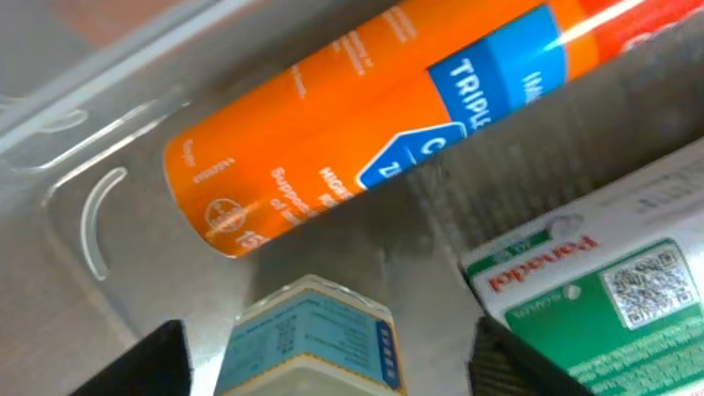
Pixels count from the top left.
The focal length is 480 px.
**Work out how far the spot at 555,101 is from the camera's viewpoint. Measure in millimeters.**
approx. 114 mm

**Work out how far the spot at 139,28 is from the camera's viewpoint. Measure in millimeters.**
approx. 106 mm

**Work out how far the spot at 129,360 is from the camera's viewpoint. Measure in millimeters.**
approx. 75 mm

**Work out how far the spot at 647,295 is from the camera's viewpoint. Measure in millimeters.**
approx. 96 mm

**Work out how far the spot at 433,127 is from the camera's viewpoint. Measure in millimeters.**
approx. 85 mm

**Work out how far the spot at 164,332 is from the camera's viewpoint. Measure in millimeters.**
approx. 86 mm

